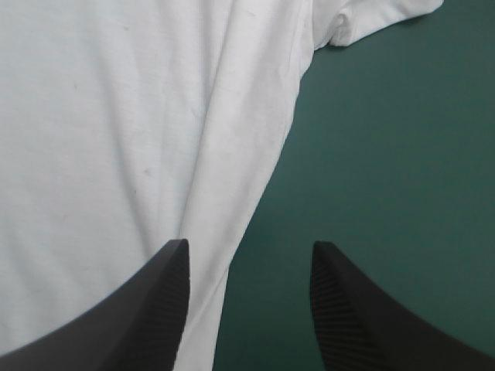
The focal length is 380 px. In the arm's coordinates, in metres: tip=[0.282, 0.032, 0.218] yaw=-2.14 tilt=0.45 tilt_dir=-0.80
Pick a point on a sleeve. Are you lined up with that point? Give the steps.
Sleeve: at (343, 22)
Going straight down, the gripper lands at: (226, 231)
Error right in the picture: about 0.077 m
Error up in the picture: about 0.143 m
Picture right, in the arm's axes = (cos(yaw), sin(yaw)) = (cos(-2.14), sin(-2.14)) = (-0.539, -0.842)
Picture up, in the arm's axes = (-sin(yaw), cos(yaw)) = (0.842, -0.539)
Move = error right * picture right + error up * picture up = 0.077 * (-0.539, -0.842) + 0.143 * (0.842, -0.539) = (0.079, -0.142) m
New position = tip + move = (0.282, 0.032) + (0.079, -0.142) = (0.361, -0.110) m
Length of the move = sqrt(0.079^2 + (-0.142)^2) = 0.162 m
Lined up (within 0.02 m)? 0.162 >= 0.02, so no
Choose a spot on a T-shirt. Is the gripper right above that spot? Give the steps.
T-shirt: at (147, 110)
Going straight down, the gripper lands at: (226, 231)
Error right in the picture: about -0.054 m
Error up in the picture: about 0.078 m
Picture right, in the arm's axes = (cos(yaw), sin(yaw)) = (cos(-2.14), sin(-2.14)) = (-0.539, -0.842)
Picture up, in the arm's axes = (-sin(yaw), cos(yaw)) = (0.842, -0.539)
Move = error right * picture right + error up * picture up = -0.054 * (-0.539, -0.842) + 0.078 * (0.842, -0.539) = (0.095, 0.003) m
New position = tip + move = (0.282, 0.032) + (0.095, 0.003) = (0.377, 0.035) m
Length of the move = sqrt(0.095^2 + 0.003^2) = 0.095 m
Lined up (within 0.02 m)? 0.095 >= 0.02, so no
